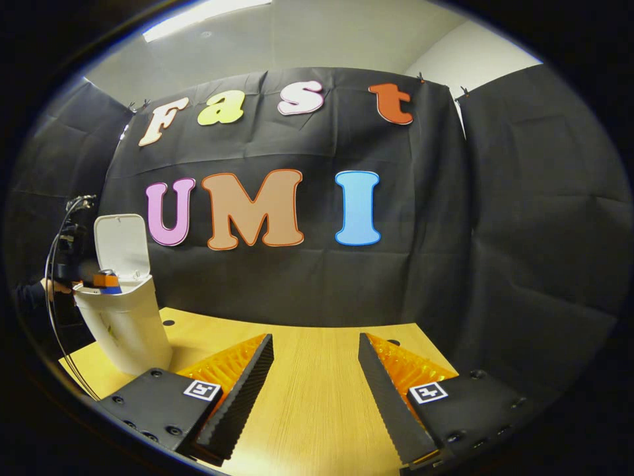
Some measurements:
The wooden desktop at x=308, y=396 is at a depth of 37.0 centimetres.
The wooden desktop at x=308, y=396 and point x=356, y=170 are 77.3 centimetres apart.
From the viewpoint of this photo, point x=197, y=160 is 75.2 centimetres away.
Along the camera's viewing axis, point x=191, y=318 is 73.0 centimetres out.
